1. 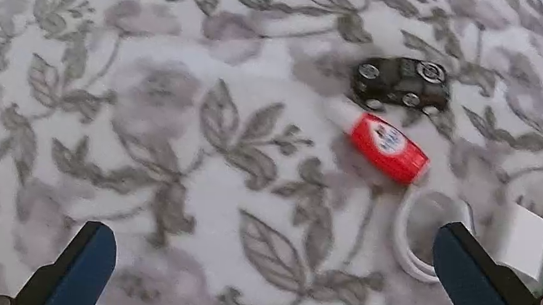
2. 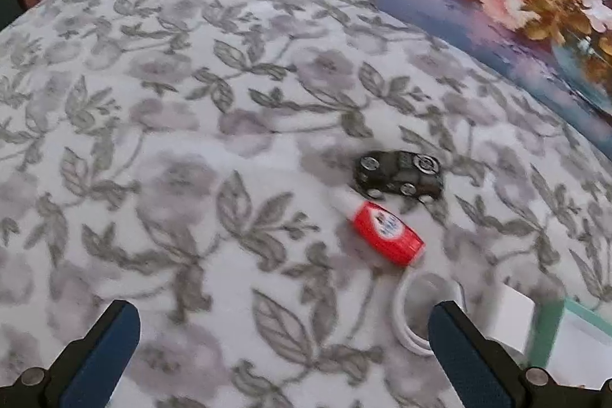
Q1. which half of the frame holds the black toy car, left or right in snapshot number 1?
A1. right

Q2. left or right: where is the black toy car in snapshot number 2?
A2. right

